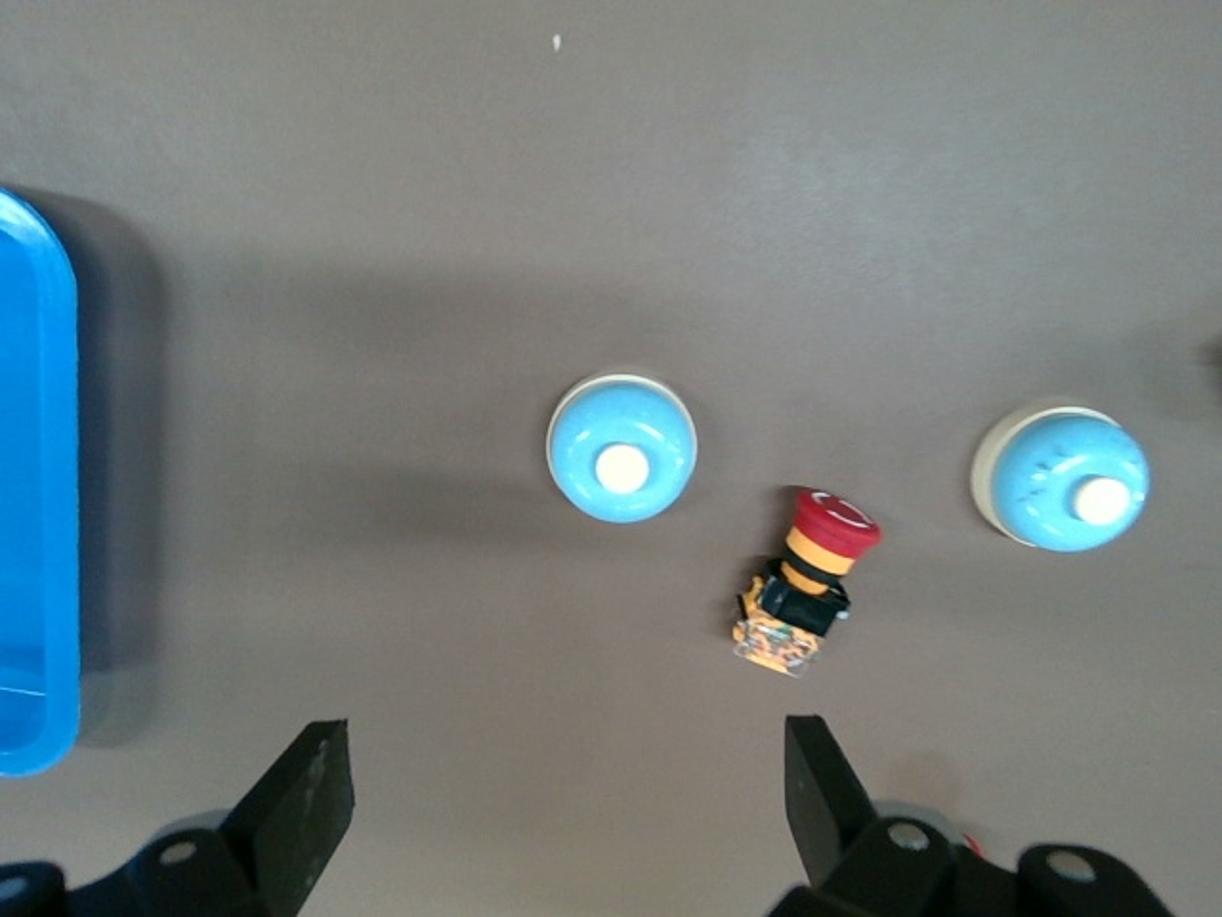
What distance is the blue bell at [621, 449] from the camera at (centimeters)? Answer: 28.4 cm
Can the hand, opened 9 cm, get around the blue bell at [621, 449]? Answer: Yes
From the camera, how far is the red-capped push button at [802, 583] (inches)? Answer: 12.5 in
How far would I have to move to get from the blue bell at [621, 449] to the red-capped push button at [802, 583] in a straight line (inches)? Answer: 4.0 in
